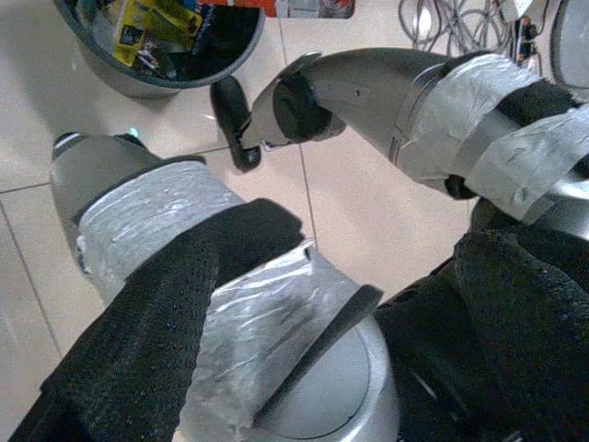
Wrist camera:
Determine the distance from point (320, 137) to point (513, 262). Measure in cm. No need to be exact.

36 cm

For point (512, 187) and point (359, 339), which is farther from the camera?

Point (512, 187)

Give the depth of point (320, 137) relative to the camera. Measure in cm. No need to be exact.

43 cm

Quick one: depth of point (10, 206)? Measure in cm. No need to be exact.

56 cm

